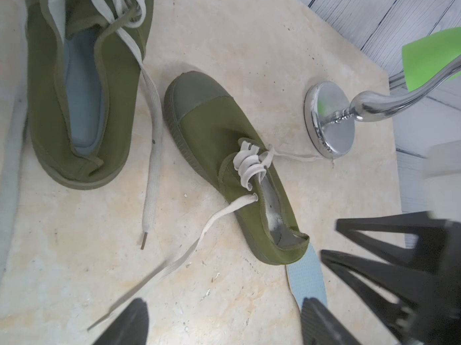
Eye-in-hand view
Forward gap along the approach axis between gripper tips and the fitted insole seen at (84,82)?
Around 13.0 centimetres
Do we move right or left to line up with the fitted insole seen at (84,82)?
Left
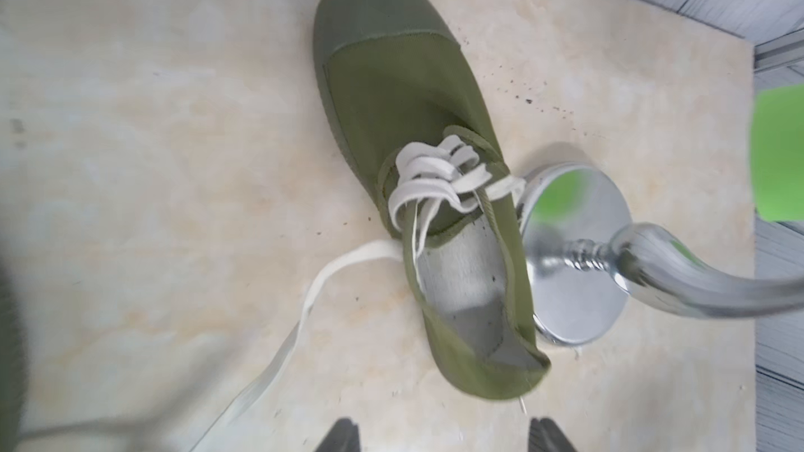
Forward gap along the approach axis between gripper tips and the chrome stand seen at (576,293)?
Around 18.0 centimetres
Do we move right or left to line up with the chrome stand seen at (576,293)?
Right
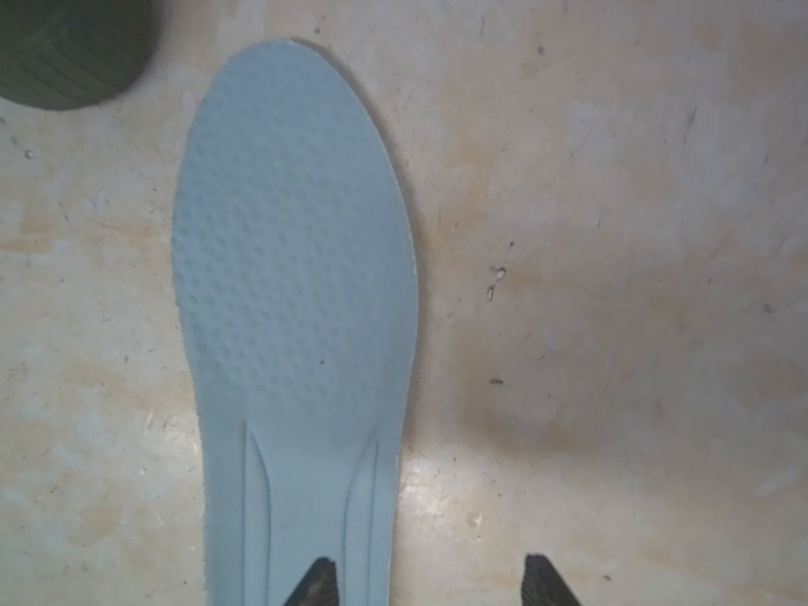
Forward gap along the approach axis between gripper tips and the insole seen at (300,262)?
Around 7.2 centimetres
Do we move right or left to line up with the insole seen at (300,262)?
Left
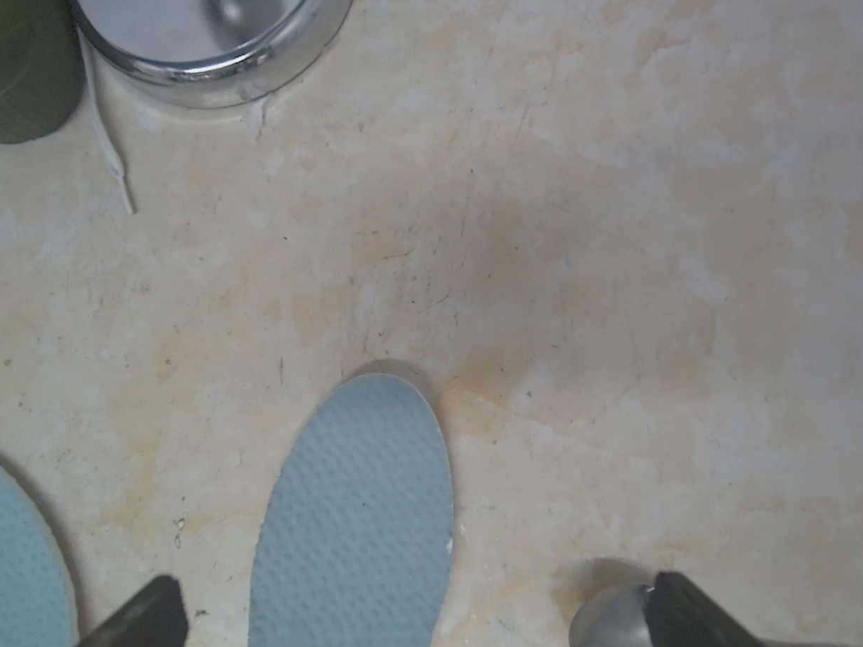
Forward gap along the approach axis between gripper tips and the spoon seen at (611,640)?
Around 4.4 centimetres
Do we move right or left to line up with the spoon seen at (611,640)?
Right
